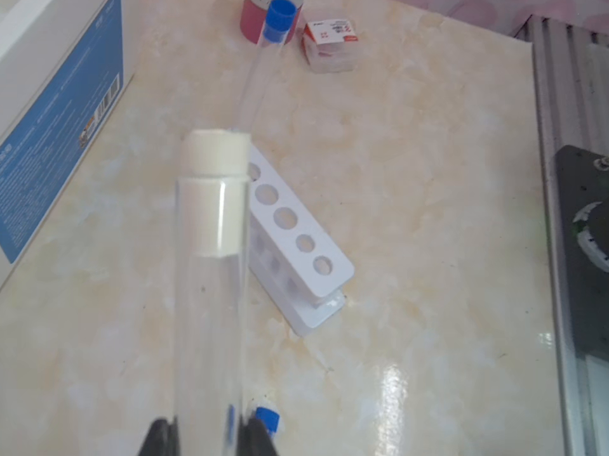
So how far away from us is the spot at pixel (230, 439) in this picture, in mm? ~87 millimeters
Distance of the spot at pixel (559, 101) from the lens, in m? ~0.537 meters
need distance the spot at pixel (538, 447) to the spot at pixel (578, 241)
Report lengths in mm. ~169 millimeters
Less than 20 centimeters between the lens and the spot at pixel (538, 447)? Nope
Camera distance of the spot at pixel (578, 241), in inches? ~16.8 inches
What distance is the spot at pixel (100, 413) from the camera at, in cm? ~26.1 centimeters
